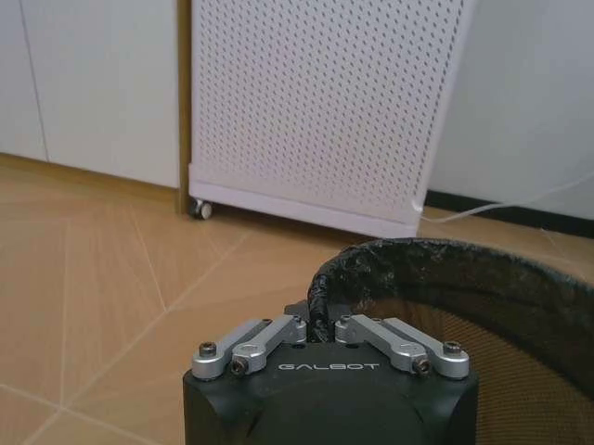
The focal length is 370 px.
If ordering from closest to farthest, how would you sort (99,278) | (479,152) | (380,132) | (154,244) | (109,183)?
1. (99,278)
2. (380,132)
3. (154,244)
4. (109,183)
5. (479,152)

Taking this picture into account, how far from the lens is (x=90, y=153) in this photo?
94.4 cm

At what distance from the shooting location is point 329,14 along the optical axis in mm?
690

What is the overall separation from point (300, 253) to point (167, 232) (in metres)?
0.315

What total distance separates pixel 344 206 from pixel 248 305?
12.67 inches

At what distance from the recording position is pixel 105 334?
21.04 inches

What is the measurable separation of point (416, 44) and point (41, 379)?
78.2 centimetres

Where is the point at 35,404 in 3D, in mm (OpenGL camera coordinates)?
(-302, -204, -419)

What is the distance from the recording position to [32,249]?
28.35 inches

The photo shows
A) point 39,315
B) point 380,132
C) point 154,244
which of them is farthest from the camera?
point 154,244

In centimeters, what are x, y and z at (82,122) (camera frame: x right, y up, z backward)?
(-54.4, 26.4, -91.5)

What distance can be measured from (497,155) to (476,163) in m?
0.062

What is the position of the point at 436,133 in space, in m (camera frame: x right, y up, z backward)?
(0.274, 0.186, -0.722)

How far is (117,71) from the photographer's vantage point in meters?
0.838

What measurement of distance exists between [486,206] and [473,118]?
0.943ft

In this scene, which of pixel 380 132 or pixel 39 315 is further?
pixel 380 132

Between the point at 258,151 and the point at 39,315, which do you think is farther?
the point at 258,151

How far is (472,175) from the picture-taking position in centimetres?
118.1

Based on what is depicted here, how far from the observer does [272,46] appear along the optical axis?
2.431 feet

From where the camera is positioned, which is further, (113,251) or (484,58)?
(484,58)

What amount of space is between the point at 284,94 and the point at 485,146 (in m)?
0.718

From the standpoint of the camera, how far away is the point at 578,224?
44.78 inches

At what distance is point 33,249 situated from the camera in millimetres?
721
